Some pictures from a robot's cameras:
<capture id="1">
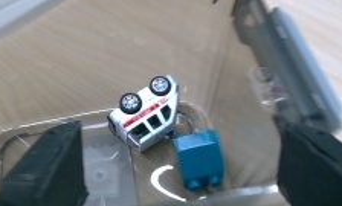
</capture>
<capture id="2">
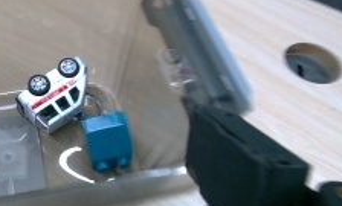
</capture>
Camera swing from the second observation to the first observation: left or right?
left
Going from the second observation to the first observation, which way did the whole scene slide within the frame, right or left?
right
